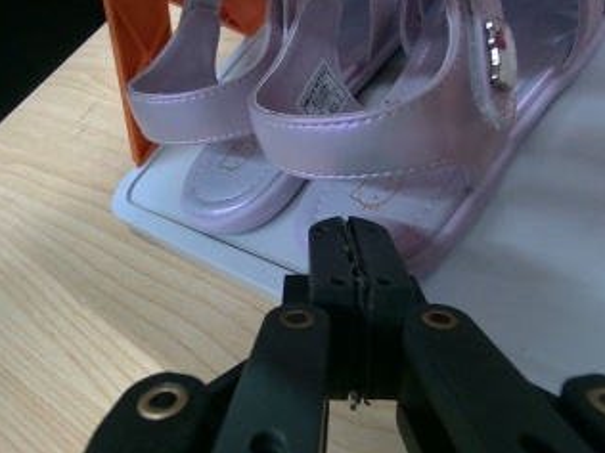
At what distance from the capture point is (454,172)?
136 millimetres

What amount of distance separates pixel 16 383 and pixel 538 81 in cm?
24.6

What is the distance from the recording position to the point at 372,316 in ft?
0.249

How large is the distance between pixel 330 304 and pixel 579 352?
6.2 cm

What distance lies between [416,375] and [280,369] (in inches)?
0.84

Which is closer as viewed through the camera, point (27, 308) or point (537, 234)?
point (537, 234)

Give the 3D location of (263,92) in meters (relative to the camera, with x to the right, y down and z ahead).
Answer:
(-0.012, -0.040, 0.123)

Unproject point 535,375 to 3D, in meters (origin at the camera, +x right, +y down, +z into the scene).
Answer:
(0.054, 0.035, 0.095)

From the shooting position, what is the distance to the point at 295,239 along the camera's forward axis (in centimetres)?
15.1

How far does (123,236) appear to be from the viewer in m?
0.214

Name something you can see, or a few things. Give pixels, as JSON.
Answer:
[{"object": "pink sandals", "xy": [355, 119]}]

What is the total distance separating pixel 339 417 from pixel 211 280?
79 mm

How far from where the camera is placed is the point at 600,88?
0.132 m

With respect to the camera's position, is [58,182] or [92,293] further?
[58,182]

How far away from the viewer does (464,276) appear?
0.117 m

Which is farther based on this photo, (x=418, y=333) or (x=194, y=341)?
(x=194, y=341)

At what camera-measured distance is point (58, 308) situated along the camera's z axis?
20.4 centimetres

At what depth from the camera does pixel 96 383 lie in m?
0.165
